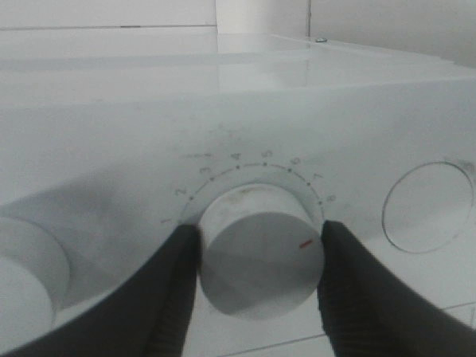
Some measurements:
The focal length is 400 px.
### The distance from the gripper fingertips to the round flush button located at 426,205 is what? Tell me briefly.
Around 6.3 cm to the round flush button located at 426,205.

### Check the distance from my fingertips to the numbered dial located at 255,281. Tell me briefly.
Estimated at 1.1 cm.

